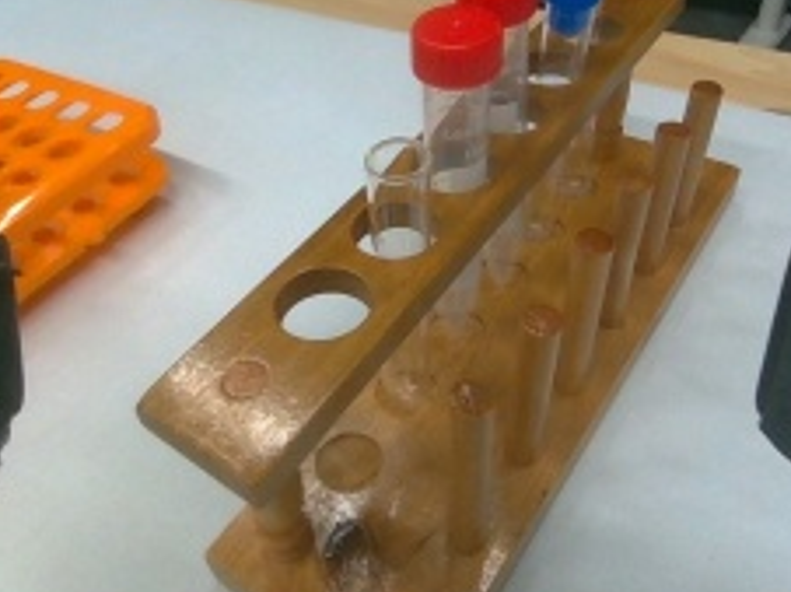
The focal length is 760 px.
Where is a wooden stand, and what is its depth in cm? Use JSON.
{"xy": [397, 576], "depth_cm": 19.5}
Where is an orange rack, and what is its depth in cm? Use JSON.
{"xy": [36, 166], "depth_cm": 30.7}
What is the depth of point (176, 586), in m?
0.22
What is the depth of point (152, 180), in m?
0.34
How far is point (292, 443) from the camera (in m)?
0.15
